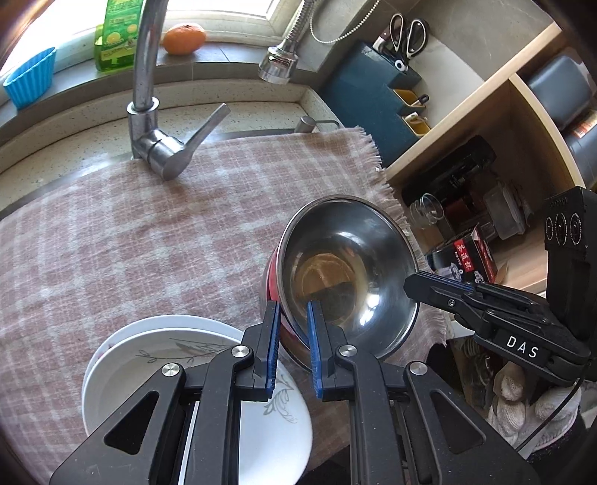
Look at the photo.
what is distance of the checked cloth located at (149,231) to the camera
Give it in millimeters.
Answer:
Roughly 200 mm.
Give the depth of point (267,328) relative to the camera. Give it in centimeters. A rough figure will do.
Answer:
Depth: 10 cm.
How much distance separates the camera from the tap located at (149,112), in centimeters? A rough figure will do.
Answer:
The camera is 17 cm from the tap located at (149,112).
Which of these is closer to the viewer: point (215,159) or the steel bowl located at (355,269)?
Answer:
The steel bowl located at (355,269) is closer.
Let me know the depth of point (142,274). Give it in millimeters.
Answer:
Close to 182 mm.
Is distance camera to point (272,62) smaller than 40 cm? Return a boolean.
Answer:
true
